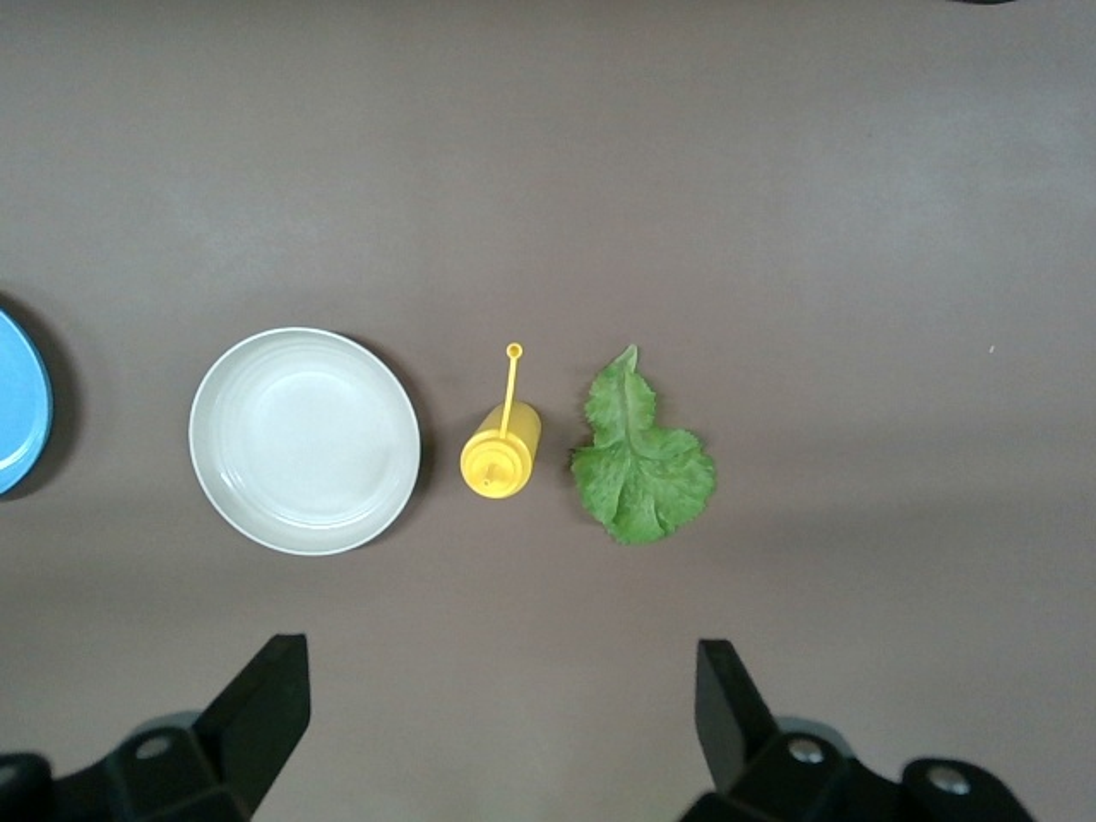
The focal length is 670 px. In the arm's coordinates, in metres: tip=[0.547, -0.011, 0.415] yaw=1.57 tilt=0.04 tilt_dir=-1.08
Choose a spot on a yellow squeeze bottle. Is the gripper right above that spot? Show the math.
Yellow squeeze bottle: pixel (502, 454)
Spot straight below the gripper: (550, 418)
Gap right in the picture ≈ -0.028 m
Gap up in the picture ≈ -0.002 m
Picture right, in the arm's axes = (cos(yaw), sin(yaw)) = (cos(1.57), sin(1.57)) = (0.001, 1.000)
Picture up, in the arm's axes = (-sin(yaw), cos(yaw)) = (-1.000, 0.001)
Move = gap right × picture right + gap up × picture up = -0.028 × (0.001, 1.000) + (-0.002) × (-1.000, 0.001) = (0.002, -0.028) m
Target = tip + move = (0.547, -0.011) + (0.002, -0.028) = (0.549, -0.039) m
Length of the move = √(0.002² + (-0.028)²) = 0.028 m
Lined up (within 0.02 m)? 0.028 ≥ 0.02, so no
